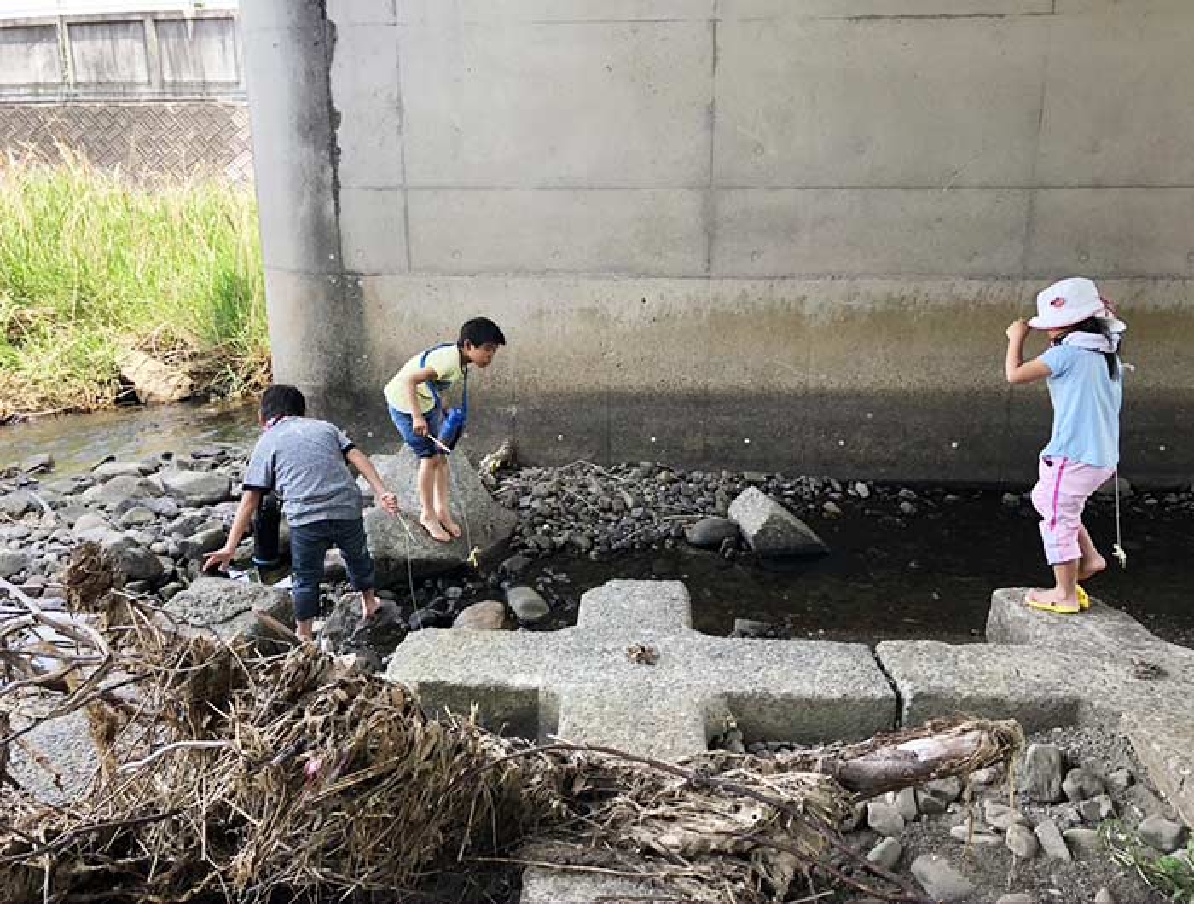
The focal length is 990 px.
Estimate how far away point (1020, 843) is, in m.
2.83
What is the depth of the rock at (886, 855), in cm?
280.1
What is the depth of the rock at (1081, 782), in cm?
307.8
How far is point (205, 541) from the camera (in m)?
5.68
